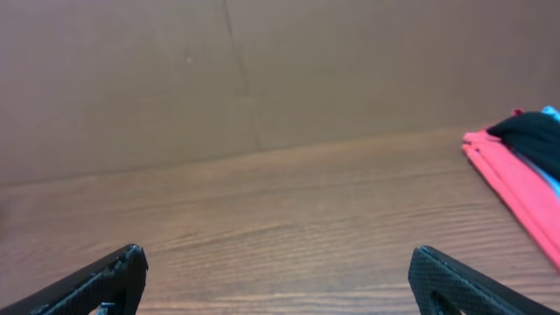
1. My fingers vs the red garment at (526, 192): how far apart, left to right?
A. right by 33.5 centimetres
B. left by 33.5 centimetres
A. right by 33.5 centimetres
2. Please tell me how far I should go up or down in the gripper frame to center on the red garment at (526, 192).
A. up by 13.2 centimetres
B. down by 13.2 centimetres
B. down by 13.2 centimetres
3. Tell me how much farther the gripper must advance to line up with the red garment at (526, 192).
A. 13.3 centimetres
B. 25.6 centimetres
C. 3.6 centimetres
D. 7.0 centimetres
B. 25.6 centimetres
